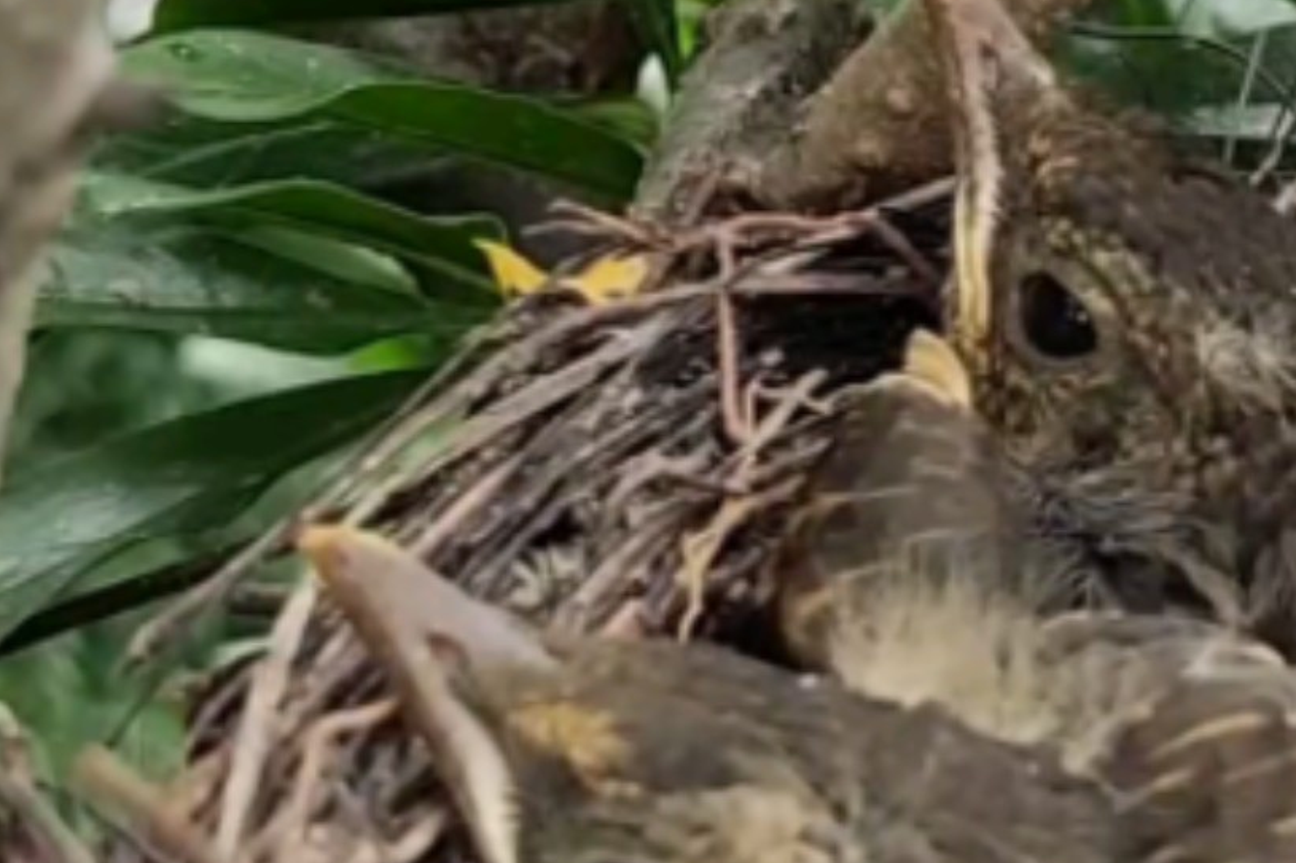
<question>I want to know how far point (1217, 80) is from point (725, 411). [inches] Leave out the unit.</question>
<answer>3</answer>
<question>how far is it point (696, 796) to the green leaf @ (379, 104)
[inches] Leave out the unit.</question>
<answer>4</answer>
<question>What's the camera's distance to the green leaf @ (379, 104)? [inches] Leave out the unit.</question>
<answer>17</answer>
<question>I'd like the distance from the camera to point (725, 411). [inches] Leave out the unit.</question>
<answer>17</answer>
<question>Which sits further from the lens, point (696, 796) or point (1016, 538)?</question>
<answer>point (1016, 538)</answer>
<question>Please report the distance between the lens and point (1217, 80). [inches] Leave out the unit.</question>
<answer>19</answer>
